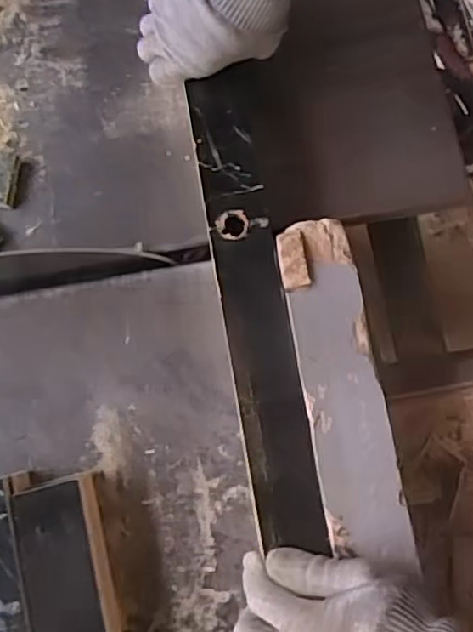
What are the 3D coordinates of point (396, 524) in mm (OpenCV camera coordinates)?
(111, 143, 437)

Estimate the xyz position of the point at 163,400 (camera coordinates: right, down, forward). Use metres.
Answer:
(-0.059, 0.067, 0.508)

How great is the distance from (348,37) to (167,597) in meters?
0.504

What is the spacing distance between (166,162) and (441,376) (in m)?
0.309

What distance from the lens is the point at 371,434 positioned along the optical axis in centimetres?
44.5

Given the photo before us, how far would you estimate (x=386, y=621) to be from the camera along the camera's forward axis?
38.3cm

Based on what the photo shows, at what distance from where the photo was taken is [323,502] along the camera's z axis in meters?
0.441

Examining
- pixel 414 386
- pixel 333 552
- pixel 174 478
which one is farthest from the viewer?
pixel 414 386

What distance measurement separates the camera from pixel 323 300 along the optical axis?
0.459 m

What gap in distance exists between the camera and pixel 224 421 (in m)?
0.506

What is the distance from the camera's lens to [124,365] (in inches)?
20.16

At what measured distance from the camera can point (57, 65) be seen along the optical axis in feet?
1.861

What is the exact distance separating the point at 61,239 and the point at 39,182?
0.055 meters

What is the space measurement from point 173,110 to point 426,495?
410mm

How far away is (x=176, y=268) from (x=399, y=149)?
0.227 metres

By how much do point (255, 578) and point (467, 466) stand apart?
240mm

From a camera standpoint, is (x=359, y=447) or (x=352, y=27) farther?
(x=352, y=27)

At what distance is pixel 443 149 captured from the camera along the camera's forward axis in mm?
549

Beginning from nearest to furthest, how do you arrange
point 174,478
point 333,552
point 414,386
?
point 333,552 → point 174,478 → point 414,386

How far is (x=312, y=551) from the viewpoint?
43.8 centimetres

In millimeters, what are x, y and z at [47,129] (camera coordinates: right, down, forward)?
(-169, -167, 554)

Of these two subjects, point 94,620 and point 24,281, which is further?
point 24,281
